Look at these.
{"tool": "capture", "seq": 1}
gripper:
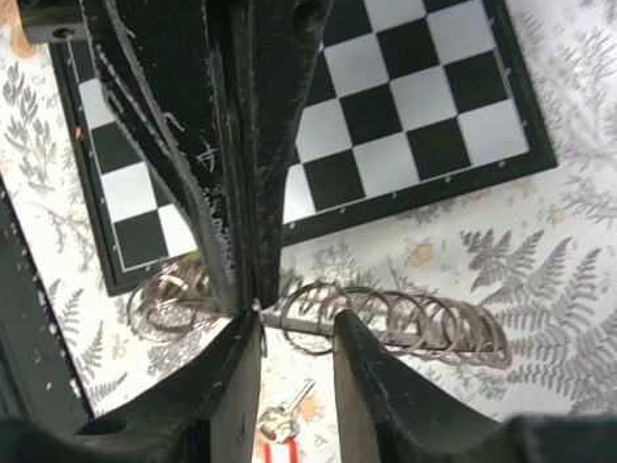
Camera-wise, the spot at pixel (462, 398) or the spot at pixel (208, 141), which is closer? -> The spot at pixel (208, 141).
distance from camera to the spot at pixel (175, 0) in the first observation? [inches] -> 4 in.
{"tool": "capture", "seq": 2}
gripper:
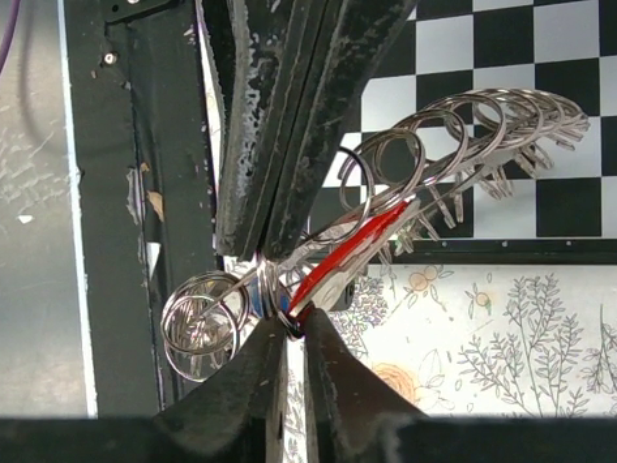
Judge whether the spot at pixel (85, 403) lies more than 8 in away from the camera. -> Yes.
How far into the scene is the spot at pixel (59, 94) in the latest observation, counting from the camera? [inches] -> 19 in.
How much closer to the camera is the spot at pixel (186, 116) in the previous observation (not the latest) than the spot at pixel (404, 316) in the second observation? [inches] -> 10 in.
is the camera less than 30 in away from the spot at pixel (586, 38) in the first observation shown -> Yes.
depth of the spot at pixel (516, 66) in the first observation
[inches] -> 15 in.
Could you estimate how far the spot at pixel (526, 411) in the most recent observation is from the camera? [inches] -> 14 in.
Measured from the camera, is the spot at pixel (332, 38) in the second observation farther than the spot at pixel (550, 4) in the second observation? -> No.
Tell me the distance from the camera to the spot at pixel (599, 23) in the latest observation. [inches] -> 13 in.
